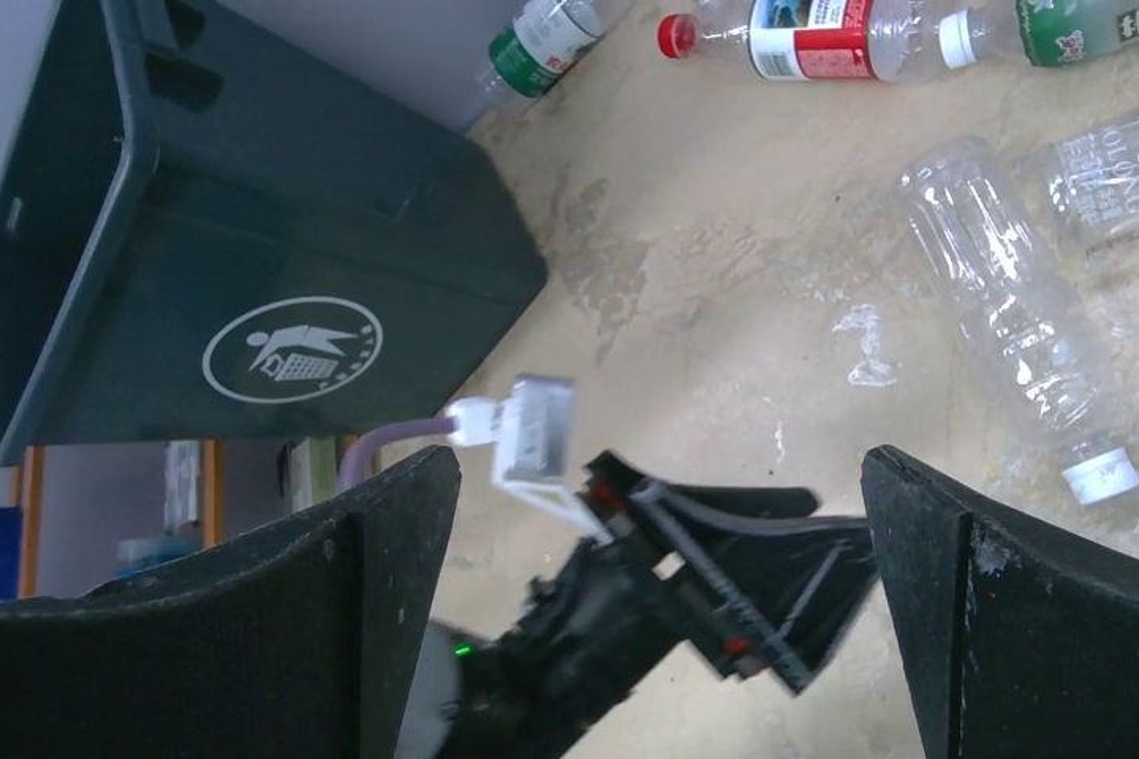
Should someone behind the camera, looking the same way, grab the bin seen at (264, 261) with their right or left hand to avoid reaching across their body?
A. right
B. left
B
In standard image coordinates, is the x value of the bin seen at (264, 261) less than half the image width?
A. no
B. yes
B
